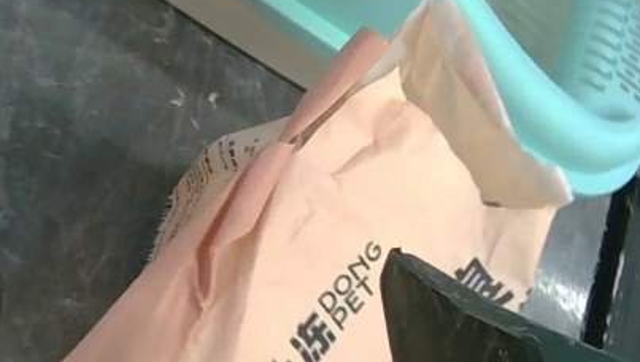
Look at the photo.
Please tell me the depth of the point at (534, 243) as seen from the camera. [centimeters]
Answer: 27.6
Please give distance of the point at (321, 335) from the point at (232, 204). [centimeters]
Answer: 5.3
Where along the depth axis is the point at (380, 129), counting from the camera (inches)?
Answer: 10.2
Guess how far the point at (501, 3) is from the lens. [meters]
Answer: 0.619
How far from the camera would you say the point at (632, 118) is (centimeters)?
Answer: 48.7
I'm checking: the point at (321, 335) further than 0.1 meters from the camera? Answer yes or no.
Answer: Yes.
